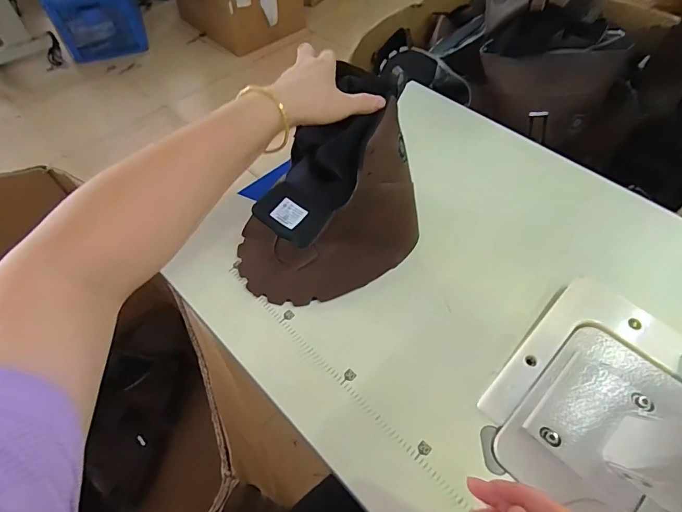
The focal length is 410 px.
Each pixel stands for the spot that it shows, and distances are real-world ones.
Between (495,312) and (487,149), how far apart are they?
32.2cm

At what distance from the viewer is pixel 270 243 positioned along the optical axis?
51.2 cm

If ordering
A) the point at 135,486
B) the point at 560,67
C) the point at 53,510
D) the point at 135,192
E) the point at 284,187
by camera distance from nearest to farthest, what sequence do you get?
the point at 53,510 → the point at 135,192 → the point at 284,187 → the point at 560,67 → the point at 135,486

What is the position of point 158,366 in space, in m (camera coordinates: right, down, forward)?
(-0.456, 0.276, 1.016)

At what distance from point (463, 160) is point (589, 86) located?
0.736 ft

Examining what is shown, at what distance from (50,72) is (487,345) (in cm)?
270.5

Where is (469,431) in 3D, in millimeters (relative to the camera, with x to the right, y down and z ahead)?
(125, 171, 394)

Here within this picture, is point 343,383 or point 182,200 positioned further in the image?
point 343,383

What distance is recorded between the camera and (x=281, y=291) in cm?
48.4

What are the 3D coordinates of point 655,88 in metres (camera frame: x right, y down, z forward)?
(0.553, -0.293, 0.714)

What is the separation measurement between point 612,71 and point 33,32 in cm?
272.2

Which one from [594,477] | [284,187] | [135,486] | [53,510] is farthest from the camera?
[135,486]

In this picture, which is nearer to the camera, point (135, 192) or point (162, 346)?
point (135, 192)

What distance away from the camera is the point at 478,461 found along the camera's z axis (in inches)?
14.93

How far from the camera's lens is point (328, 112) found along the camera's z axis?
0.399 meters

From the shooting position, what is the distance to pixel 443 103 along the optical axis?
685mm

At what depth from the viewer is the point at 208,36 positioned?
2385 mm

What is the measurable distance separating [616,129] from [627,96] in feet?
0.177

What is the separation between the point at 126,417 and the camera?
97.4 cm

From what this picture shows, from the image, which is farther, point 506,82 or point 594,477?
point 506,82

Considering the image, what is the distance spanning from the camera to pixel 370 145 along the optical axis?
1.378ft

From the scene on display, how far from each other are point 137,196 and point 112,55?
8.378 ft

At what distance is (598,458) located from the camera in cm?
36.0
